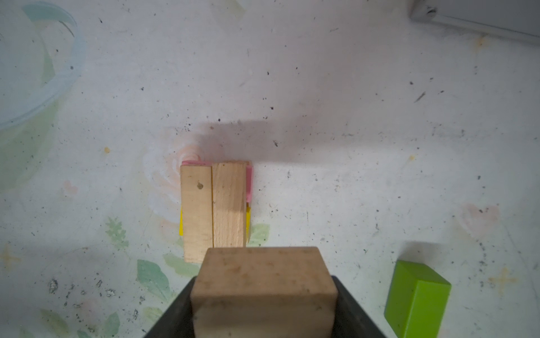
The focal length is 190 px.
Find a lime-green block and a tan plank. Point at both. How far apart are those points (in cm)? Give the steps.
Lime-green block: at (419, 292), depth ~ 16.4 cm
Tan plank: at (195, 175), depth ~ 14.5 cm
Gap in the image plane ~ 21.0 cm
Depth gap = 16.4 - 14.5 = 1.9 cm
Straight-line distance = sqrt(gap in the image plane**2 + depth gap**2) = sqrt(21.0**2 + 1.9**2) = 21.1 cm
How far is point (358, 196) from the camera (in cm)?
18.4
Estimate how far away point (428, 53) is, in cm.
16.3
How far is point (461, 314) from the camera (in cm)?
19.5
